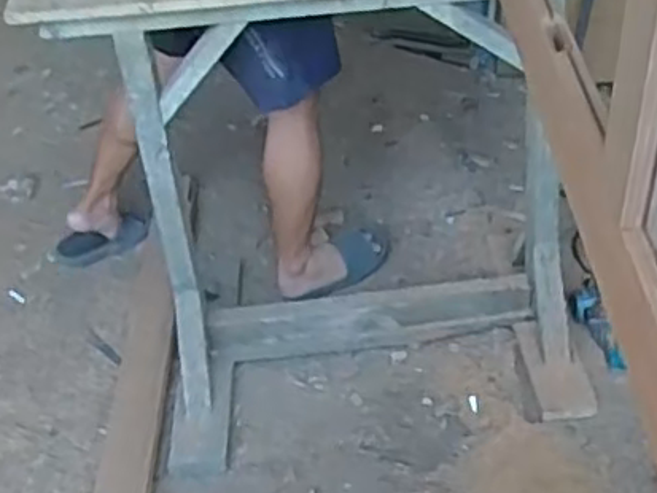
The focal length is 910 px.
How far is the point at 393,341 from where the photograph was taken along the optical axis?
6.592ft

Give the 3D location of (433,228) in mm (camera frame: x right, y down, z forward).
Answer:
(268, -47, 2312)

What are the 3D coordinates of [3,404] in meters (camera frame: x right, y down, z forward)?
(-0.688, 0.336, 1.977)

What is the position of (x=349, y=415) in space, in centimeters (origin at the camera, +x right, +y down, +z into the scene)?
(4.3, 35.2, 189.3)

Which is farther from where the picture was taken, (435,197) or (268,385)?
(435,197)

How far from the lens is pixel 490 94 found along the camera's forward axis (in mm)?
2860

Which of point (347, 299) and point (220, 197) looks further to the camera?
point (220, 197)

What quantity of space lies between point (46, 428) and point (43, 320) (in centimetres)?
35.7

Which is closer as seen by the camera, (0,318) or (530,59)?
(530,59)

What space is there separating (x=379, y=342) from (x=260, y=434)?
1.108ft

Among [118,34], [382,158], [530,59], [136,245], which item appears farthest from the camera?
[382,158]

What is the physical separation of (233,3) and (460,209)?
3.446ft

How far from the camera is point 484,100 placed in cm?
282.0

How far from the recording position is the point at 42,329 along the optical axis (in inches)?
85.07

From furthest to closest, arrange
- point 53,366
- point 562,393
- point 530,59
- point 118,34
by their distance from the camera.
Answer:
1. point 53,366
2. point 562,393
3. point 118,34
4. point 530,59

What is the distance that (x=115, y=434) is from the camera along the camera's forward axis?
1.839 m

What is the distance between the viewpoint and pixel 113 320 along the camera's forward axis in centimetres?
214.4

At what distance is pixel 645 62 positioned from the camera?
0.708 m

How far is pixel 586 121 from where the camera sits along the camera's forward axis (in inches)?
38.21

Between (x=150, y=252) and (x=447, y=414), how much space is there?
858 mm

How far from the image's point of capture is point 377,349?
2.012 meters

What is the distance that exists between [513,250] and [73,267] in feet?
3.548

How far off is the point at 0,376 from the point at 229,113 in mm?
1021
